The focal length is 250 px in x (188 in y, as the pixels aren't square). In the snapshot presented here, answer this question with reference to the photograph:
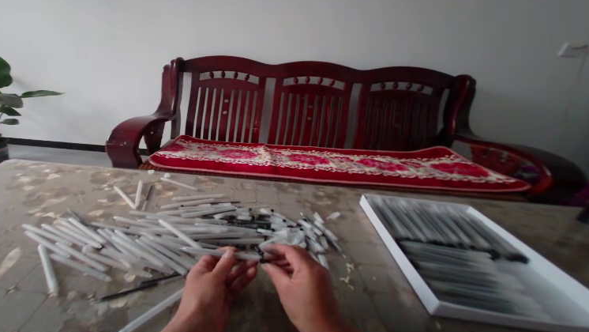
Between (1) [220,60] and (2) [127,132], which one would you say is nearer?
(2) [127,132]

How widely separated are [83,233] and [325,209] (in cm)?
51.2

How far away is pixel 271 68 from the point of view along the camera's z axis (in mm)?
1332

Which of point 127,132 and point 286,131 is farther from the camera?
point 286,131

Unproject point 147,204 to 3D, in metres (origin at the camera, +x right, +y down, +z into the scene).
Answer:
(-0.333, 0.122, 0.546)

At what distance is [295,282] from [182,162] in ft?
2.664

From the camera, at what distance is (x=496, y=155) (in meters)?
1.441

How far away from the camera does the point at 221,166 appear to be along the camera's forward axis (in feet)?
3.338

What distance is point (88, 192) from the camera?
54.5cm

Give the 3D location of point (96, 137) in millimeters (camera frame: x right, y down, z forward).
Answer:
(-1360, -232, 1467)

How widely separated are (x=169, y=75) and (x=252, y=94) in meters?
0.497

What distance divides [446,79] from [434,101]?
6.52 inches

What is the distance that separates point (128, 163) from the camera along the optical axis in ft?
2.986

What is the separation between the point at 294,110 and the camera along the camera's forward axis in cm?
144.9

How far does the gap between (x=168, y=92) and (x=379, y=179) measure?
1209mm

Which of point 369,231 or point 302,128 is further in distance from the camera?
point 302,128

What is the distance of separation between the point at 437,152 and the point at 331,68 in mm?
881

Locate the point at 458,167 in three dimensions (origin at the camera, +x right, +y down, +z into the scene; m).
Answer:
(0.808, -0.013, 1.519)

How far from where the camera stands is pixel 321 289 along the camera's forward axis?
0.361 metres

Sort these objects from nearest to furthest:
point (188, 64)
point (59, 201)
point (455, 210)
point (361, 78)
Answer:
point (59, 201), point (455, 210), point (188, 64), point (361, 78)

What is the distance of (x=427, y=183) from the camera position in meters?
1.208

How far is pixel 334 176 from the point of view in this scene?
1.104 metres

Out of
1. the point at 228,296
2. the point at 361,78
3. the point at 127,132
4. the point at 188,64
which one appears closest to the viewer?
the point at 228,296
